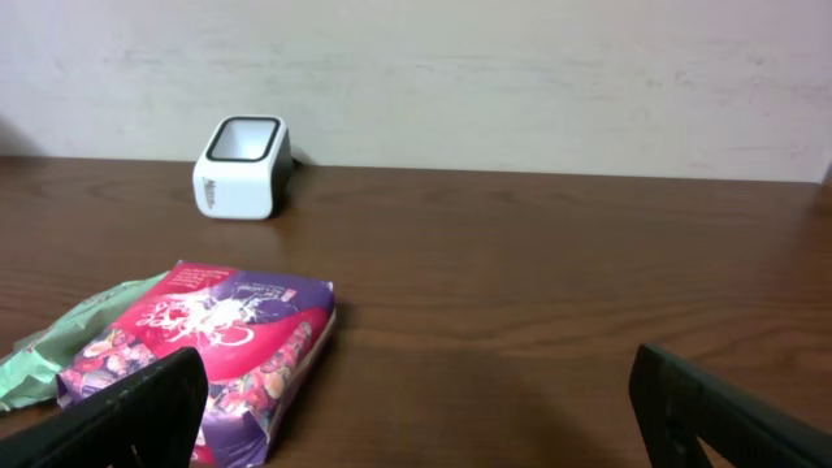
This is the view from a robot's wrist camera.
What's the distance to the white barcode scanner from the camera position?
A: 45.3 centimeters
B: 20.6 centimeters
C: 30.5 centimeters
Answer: A
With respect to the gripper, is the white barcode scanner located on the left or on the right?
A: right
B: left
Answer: B
